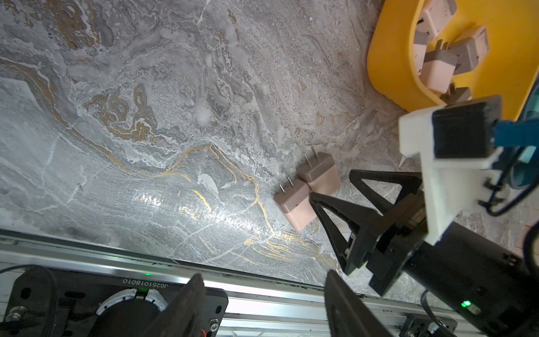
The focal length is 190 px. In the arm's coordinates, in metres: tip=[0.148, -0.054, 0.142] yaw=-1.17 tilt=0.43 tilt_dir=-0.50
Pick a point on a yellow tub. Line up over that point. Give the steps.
Yellow tub: at (390, 73)
Going straight down, the gripper lands at: (226, 196)
Offset right in the picture ~ 0.174 m
Offset up in the picture ~ 0.124 m
Picture right, in the arm's axes = (cos(yaw), sin(yaw)) = (cos(-1.17), sin(-1.17)) = (0.390, -0.921)
Picture up, in the arm's axes = (-sin(yaw), cos(yaw)) = (0.921, 0.390)
Move = offset right * picture right + offset up * picture up = 0.174 * (0.390, -0.921) + 0.124 * (0.921, 0.390) = (0.182, -0.112) m
Target = tip + move = (0.148, -0.054) + (0.182, -0.112) = (0.330, -0.166) m
Length of the move = sqrt(0.182**2 + (-0.112)**2) = 0.214 m
Lined up to begin with (within 0.02 m)? 0.214 >= 0.02, so no
